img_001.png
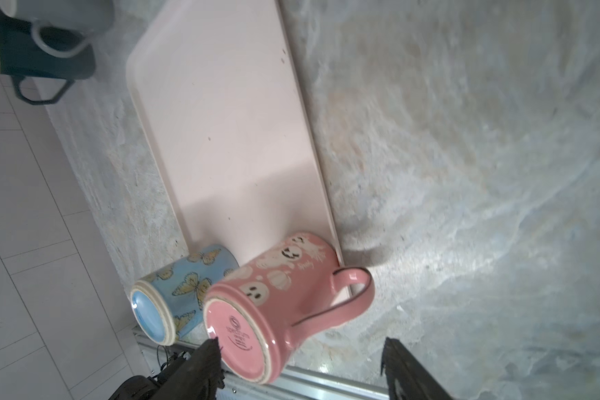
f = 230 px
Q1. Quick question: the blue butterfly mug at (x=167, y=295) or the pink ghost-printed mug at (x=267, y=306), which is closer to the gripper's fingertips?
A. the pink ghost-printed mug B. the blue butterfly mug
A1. A

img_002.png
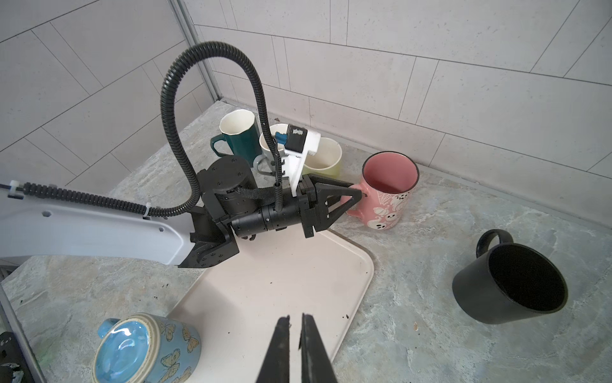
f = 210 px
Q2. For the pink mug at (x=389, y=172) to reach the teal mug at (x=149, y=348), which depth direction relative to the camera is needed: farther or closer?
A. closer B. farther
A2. A

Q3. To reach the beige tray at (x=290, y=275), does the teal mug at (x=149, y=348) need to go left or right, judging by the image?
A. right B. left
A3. A

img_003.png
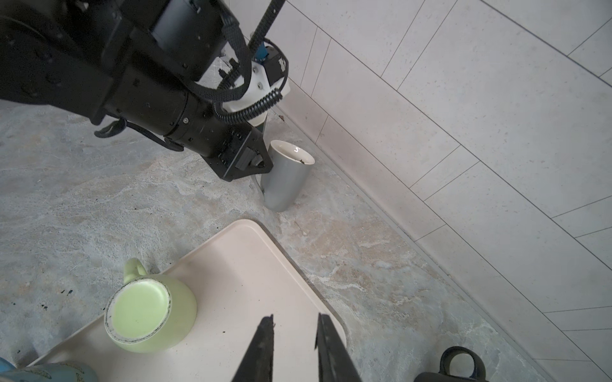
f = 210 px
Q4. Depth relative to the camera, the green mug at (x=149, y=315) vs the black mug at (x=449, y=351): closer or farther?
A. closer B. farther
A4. A

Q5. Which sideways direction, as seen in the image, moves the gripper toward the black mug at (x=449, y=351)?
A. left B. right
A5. B

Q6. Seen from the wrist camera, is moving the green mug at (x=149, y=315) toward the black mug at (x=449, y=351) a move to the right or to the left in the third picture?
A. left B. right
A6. B

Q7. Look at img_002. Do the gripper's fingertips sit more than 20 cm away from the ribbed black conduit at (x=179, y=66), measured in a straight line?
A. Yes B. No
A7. B

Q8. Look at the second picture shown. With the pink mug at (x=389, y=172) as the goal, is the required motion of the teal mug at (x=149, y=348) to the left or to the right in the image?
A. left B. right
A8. B

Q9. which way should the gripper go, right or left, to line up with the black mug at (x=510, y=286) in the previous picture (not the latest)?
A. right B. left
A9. A

